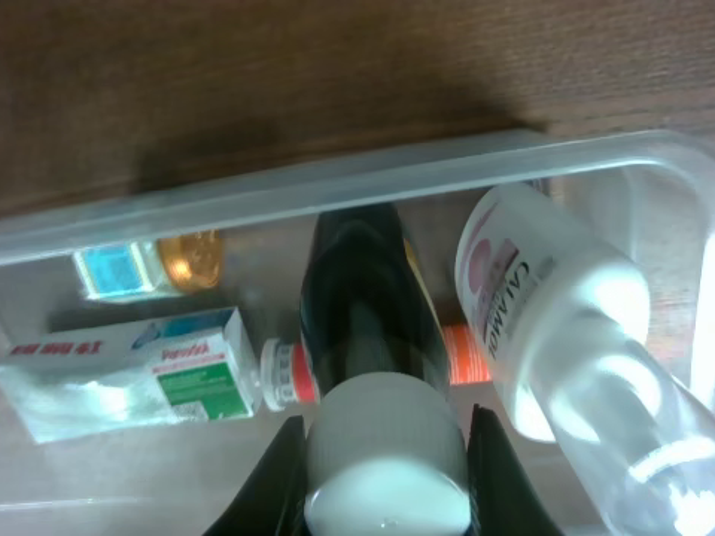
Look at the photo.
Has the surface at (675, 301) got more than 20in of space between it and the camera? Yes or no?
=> No
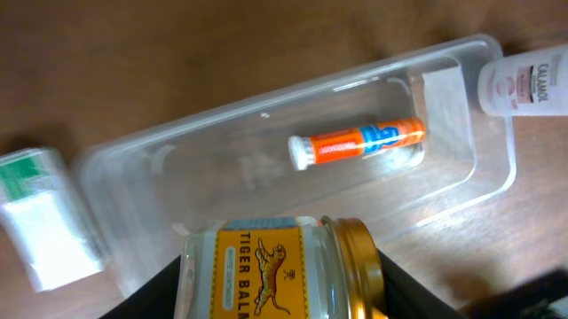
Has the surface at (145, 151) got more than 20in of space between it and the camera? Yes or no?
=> No
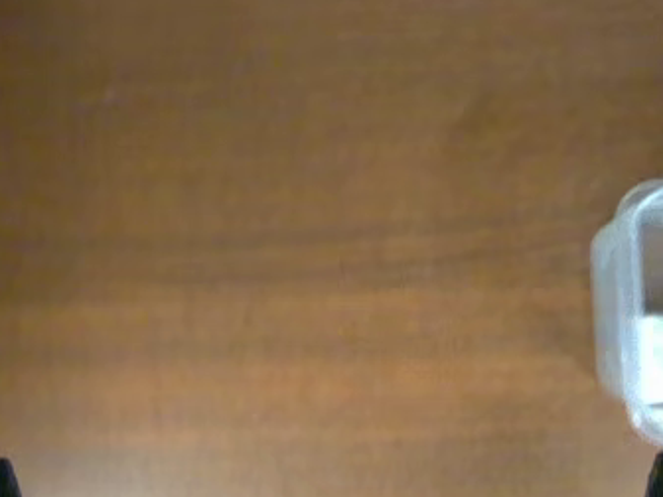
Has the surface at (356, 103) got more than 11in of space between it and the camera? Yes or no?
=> Yes
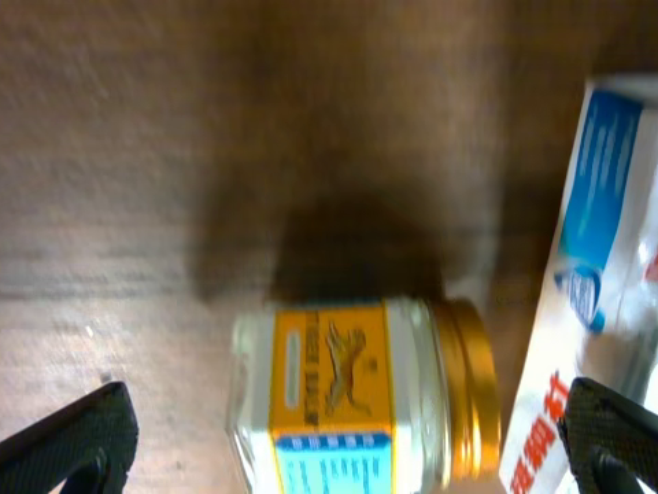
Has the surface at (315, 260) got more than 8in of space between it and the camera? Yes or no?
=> No
